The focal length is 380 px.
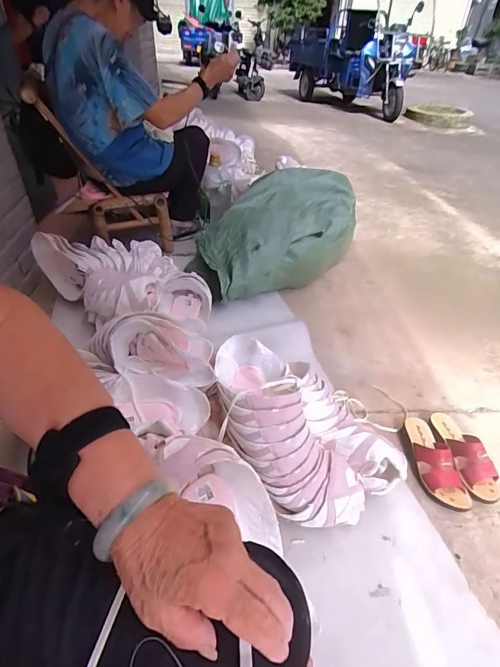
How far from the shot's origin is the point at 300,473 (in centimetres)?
69.7

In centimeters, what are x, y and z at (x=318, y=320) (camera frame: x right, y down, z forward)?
(24.3, -4.8, 134.3)

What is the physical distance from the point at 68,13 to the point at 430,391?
4.803ft

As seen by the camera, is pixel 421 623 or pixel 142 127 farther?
pixel 142 127

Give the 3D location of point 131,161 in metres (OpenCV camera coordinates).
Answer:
(-0.422, -0.613, 1.340)

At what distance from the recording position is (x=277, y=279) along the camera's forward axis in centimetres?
132.8

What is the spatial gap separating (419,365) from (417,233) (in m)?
1.107

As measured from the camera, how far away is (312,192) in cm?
162.4

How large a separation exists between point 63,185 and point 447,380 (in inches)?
73.87

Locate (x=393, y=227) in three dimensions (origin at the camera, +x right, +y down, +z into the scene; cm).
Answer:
(76.3, -56.2, 199.5)

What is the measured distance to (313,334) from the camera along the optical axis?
1.300m

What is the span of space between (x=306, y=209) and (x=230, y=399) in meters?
0.830

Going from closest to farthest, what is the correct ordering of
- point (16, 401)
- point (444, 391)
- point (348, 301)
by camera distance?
point (16, 401) < point (444, 391) < point (348, 301)

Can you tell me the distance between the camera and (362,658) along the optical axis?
620 millimetres

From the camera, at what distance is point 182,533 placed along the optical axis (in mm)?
245

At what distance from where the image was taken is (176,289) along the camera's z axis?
1179mm

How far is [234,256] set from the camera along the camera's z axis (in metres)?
1.263

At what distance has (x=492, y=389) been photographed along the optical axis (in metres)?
1.125

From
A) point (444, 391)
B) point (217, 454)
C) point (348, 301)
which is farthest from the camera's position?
point (348, 301)

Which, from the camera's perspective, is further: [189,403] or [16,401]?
[189,403]

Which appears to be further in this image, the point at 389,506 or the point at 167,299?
the point at 167,299

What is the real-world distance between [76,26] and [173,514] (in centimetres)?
128.1

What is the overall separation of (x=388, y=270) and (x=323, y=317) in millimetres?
409
